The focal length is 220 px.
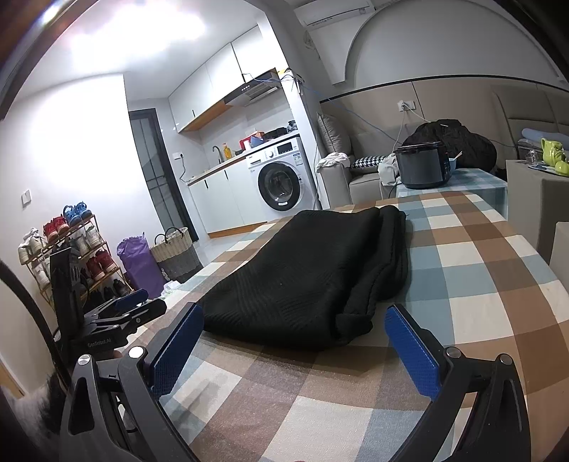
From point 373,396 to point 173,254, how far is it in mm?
1755

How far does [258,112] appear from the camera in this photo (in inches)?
108.94

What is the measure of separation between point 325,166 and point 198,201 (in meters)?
2.263

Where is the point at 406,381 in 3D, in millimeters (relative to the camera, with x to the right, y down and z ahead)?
(93, 112, 139)

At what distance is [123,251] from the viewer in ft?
4.497

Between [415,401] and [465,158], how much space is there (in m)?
1.891

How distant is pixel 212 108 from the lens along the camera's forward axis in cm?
257.4

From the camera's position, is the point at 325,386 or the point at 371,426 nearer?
the point at 371,426

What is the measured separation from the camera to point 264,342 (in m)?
0.227

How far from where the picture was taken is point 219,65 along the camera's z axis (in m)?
2.134

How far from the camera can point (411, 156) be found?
0.934 metres

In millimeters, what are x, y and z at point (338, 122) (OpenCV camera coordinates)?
(523, -1469, 2237)

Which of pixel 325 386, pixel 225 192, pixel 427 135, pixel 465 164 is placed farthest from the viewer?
pixel 225 192

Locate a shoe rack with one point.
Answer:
[94,252]

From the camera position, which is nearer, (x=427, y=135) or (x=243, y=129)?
(x=427, y=135)

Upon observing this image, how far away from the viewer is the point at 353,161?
2.162 metres

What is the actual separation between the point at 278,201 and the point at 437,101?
2458 millimetres

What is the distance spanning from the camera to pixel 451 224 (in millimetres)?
356
